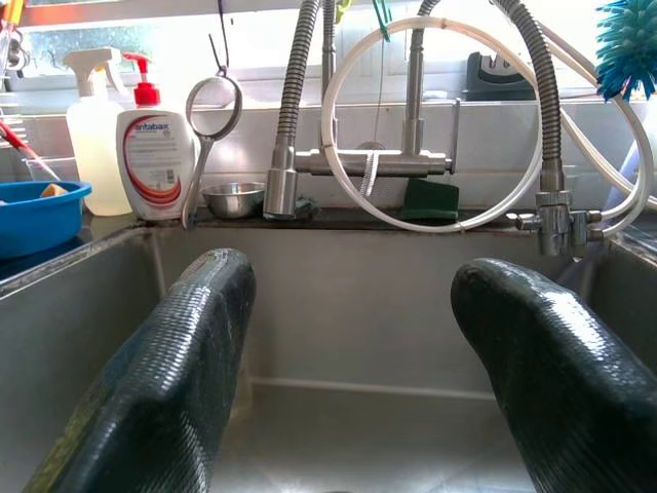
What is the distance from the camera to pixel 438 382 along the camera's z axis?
0.517 meters

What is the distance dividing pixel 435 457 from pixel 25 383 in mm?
398

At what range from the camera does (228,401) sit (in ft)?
0.261

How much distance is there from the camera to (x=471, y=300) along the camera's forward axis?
9.5 cm

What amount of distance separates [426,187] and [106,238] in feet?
1.205

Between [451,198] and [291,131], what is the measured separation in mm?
249

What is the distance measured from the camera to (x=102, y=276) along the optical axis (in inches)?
16.74

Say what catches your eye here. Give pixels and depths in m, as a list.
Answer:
- spray bottle (90, 129): 0.498 m
- pump soap bottle (150, 155): 0.480 m

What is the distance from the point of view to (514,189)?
45.2cm

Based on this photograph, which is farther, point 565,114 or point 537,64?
point 565,114

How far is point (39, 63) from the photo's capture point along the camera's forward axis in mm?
572

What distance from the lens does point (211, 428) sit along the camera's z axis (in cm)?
6.9

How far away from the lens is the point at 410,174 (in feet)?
1.507

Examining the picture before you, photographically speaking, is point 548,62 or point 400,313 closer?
point 548,62

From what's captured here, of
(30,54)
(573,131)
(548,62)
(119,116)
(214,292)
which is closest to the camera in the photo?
(214,292)

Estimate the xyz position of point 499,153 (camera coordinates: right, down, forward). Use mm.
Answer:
(196, -106, 479)

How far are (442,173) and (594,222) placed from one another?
0.170 m

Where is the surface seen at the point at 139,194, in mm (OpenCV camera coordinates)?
(-233, -59, 493)
